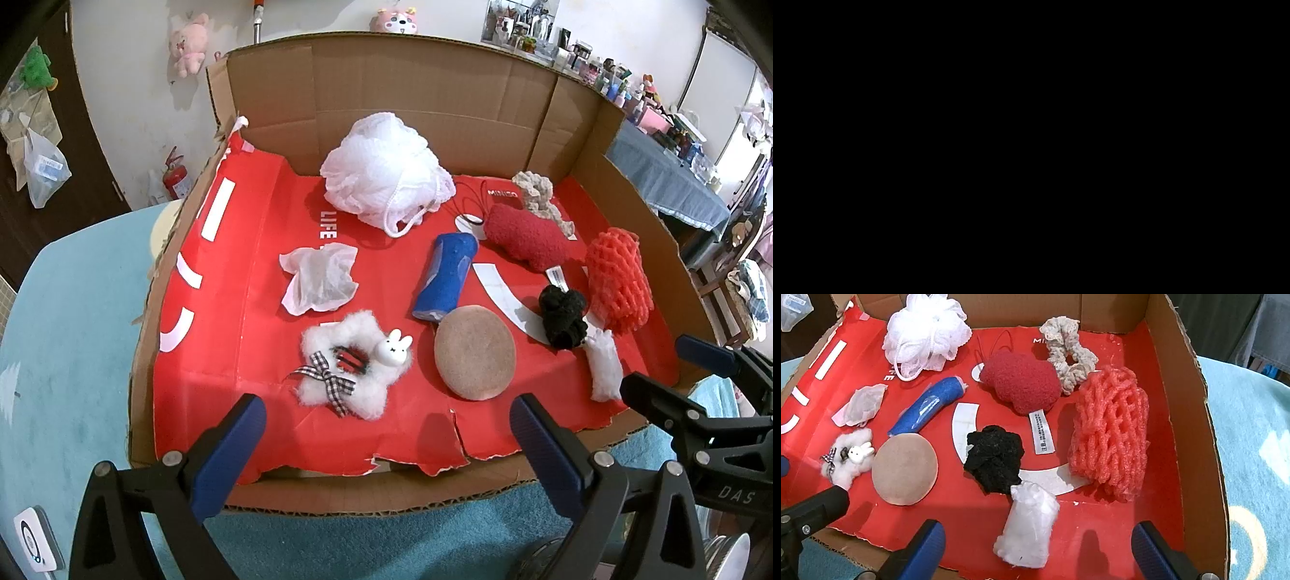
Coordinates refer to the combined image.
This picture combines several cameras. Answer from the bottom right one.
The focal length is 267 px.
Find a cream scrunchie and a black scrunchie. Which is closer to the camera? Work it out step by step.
Cream scrunchie: at (1066, 349), depth ≈ 22.7 cm
Black scrunchie: at (995, 459), depth ≈ 16.0 cm
Depths: 16.0 < 22.7
Closer: black scrunchie
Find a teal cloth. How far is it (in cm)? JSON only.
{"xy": [1263, 478], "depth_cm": 17.1}
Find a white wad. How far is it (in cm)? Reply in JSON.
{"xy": [1028, 529], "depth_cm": 14.4}
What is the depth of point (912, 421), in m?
0.194
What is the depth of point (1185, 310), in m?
0.780
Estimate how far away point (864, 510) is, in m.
0.170
